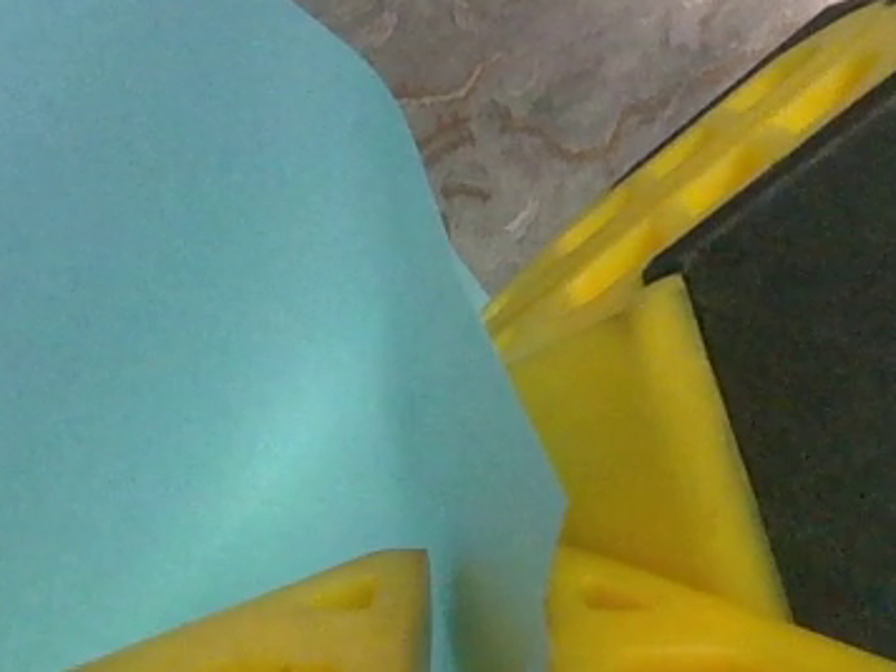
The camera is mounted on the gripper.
Give the horizontal offset in the image from the fingertips to the paper at 64,336. (Unit: meters)
Left 0.048 m.
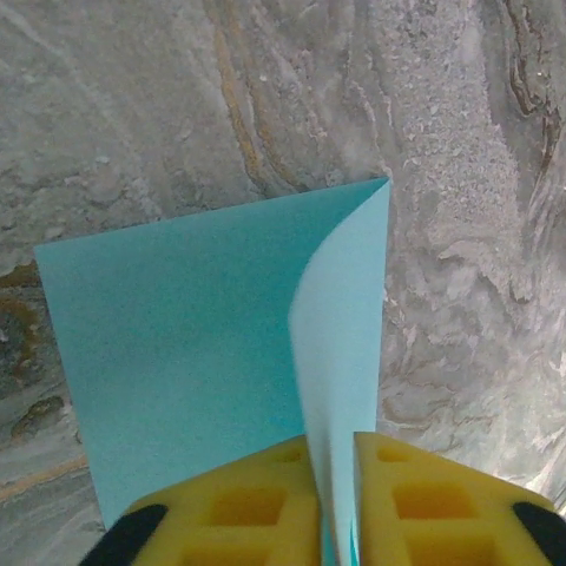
Give the horizontal offset in the image from the fingertips to the paper at 172,311. (Unit: meters)
Left 0.035 m.
